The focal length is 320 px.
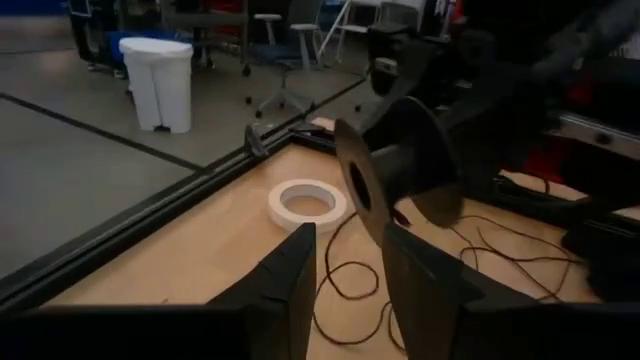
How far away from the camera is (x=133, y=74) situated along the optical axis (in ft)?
7.358

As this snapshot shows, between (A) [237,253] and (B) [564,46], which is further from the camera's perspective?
(A) [237,253]

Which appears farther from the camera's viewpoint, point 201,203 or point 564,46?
point 201,203

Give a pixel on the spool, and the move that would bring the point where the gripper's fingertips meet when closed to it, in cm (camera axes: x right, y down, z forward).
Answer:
(401, 171), offset (2.5, -2.4, 3.2)

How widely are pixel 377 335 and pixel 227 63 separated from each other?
4837 mm

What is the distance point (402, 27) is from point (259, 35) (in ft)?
11.559

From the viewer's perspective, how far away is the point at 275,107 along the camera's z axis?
320.3cm

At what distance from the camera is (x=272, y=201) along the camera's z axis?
1.489 feet

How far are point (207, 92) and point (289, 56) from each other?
3.644 ft

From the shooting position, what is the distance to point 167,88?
2.298m

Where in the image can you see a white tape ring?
(307, 203)

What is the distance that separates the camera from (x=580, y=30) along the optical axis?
0.572ft

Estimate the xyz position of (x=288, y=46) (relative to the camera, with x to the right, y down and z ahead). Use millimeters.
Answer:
(-307, -1243, 2945)

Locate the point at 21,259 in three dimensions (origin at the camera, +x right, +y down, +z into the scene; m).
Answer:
(-1.228, 0.313, 1.311)

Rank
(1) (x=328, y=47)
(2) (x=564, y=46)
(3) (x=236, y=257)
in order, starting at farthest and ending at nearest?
(1) (x=328, y=47)
(3) (x=236, y=257)
(2) (x=564, y=46)

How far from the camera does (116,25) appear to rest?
3241mm

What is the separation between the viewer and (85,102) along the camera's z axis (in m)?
2.789

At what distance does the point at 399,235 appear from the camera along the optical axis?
0.094 metres

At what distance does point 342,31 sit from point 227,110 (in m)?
2.626
